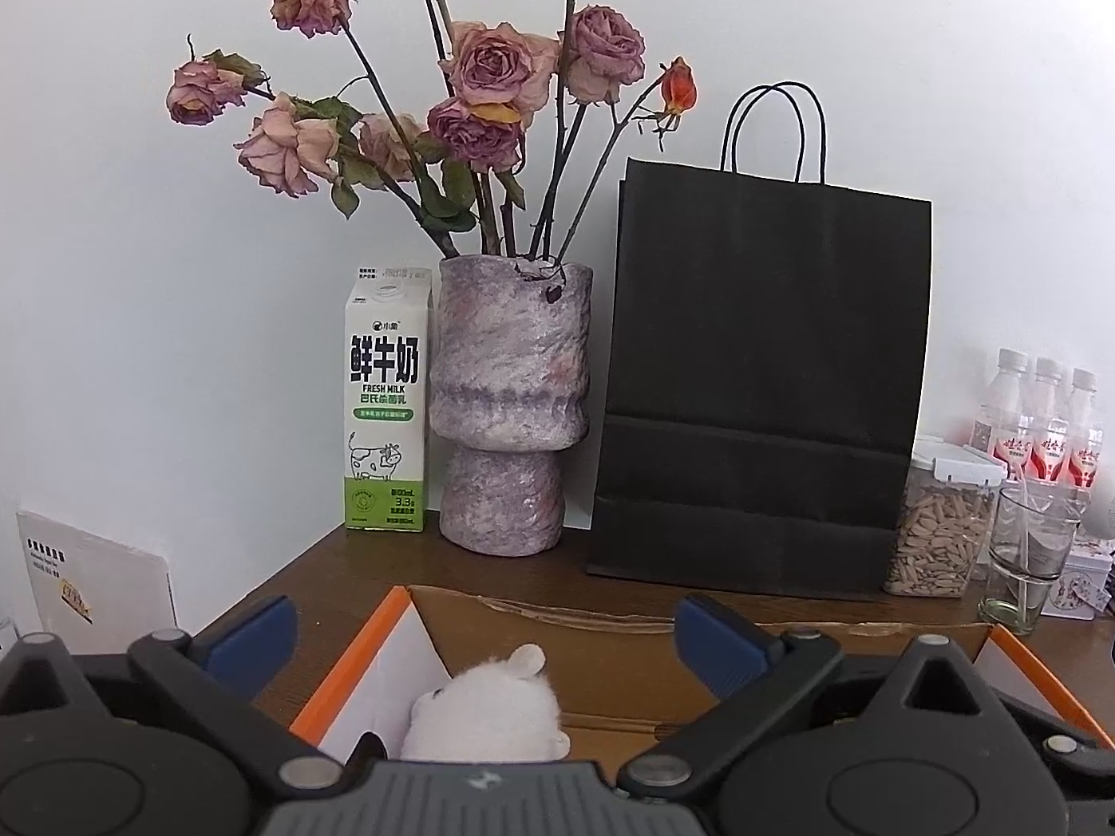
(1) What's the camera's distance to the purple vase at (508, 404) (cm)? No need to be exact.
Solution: I'd estimate 45 cm.
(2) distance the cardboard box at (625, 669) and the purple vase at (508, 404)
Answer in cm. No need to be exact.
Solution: About 23 cm.
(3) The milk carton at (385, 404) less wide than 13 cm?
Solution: yes
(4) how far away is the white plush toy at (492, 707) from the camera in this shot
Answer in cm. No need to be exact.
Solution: I'd estimate 20 cm.
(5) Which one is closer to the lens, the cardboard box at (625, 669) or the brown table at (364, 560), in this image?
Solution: That would be the cardboard box.
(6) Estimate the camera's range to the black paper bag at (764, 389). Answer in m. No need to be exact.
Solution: About 0.41 m from the camera.
